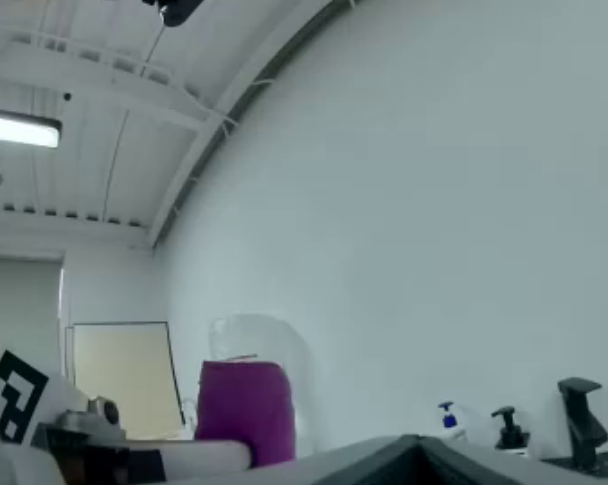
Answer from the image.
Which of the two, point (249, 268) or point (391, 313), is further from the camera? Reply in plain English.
Farther: point (249, 268)
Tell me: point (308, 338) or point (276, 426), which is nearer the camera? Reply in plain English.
Point (276, 426), it seems.
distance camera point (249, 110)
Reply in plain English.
Depth: 199.6 cm.
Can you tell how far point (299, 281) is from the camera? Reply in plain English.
Maybe 108.2 cm.
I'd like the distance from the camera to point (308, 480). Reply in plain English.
6.2 cm.
